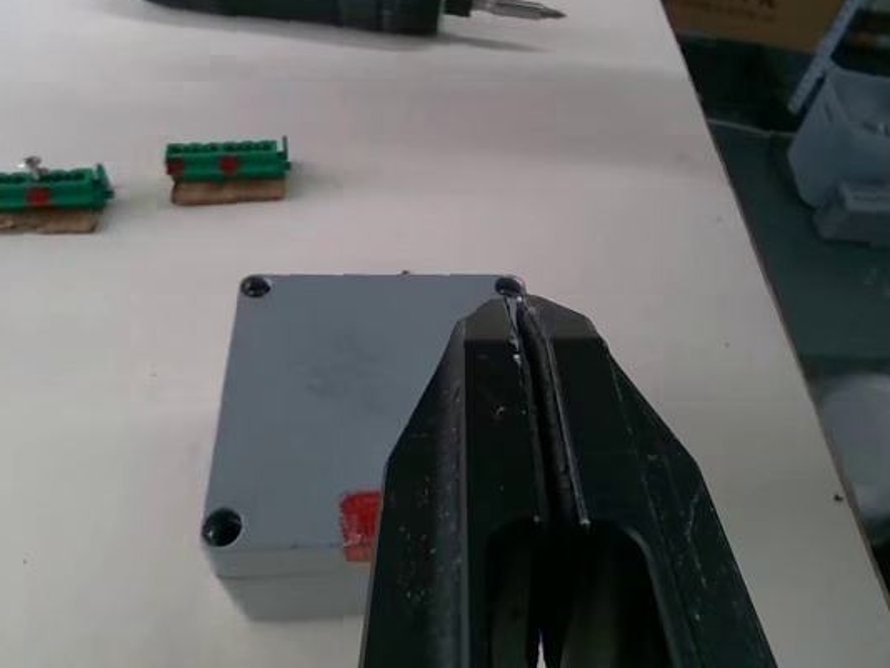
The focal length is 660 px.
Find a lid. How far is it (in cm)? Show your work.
Pixel: (359, 402)
Edges: (325, 574), (370, 277)
Apparent span = sqrt((370 - 325)^2 + (574 - 277)^2) = 300 px
Physical span ≈ 7.3 cm
Distance = focal length * physical span / apparent span = 660 * 7.3 / 300 = 16.1 cm
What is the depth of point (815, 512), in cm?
20.8
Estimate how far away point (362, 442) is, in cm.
14.7
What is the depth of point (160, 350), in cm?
22.2
